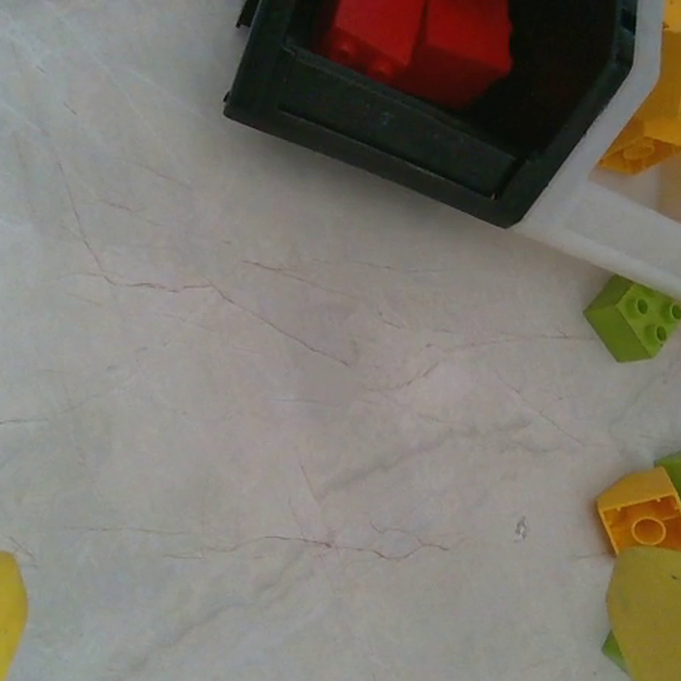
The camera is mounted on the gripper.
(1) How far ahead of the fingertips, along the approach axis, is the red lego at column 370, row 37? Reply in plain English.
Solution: Along the gripper's pointing direction, the red lego at column 370, row 37 lies ahead of the fingertips by 0.17m.
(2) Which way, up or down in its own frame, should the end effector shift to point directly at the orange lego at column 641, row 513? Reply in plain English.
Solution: In the end effector's frame, pointing straight at the orange lego at column 641, row 513 requires the gripper to move down.
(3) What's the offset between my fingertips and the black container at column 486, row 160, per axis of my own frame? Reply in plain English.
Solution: Measured from the fingertips in the gripper frame, the black container lies 0.06m to the right, 0.04m up and 0.15m forward.
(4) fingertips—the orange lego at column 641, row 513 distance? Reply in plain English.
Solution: The distance from the fingertips to the orange lego at column 641, row 513 is 0.22m.
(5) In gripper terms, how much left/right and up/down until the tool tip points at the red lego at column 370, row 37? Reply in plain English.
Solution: The horizontal and vertical correction to target the red lego at column 370, row 37 is 0.02m to the right and 0.08m up.
